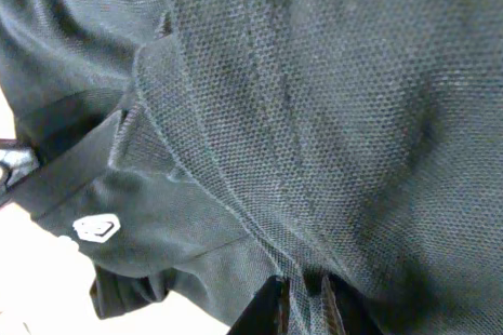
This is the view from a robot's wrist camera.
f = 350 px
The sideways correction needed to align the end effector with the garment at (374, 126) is 1.4 centimeters right.
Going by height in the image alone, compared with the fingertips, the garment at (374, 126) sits higher.
